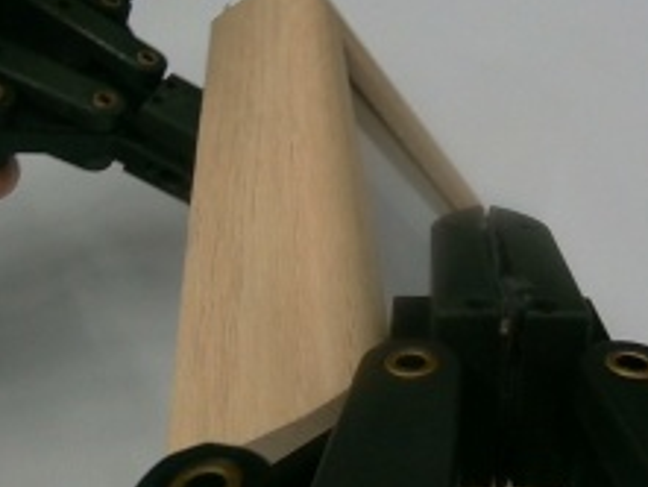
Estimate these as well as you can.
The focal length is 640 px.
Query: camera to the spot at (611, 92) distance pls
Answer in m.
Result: Depth: 0.287 m.
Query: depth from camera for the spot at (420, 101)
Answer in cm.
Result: Approximately 31.3 cm.
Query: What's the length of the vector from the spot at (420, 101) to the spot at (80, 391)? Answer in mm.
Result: roughly 195 mm
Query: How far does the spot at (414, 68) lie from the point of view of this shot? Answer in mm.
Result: 332 mm.
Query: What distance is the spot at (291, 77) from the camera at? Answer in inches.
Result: 4.9 in from the camera.
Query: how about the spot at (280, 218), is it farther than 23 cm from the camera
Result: no
